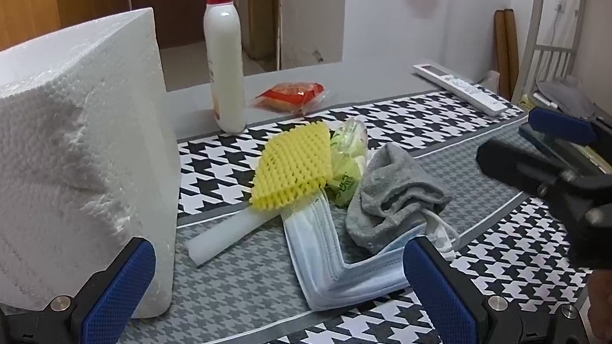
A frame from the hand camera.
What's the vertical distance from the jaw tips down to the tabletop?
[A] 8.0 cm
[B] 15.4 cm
A
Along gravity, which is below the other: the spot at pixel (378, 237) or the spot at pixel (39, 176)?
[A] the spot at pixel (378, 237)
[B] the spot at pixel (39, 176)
A
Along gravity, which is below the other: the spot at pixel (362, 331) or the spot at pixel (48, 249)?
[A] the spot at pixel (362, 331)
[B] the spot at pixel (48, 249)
A
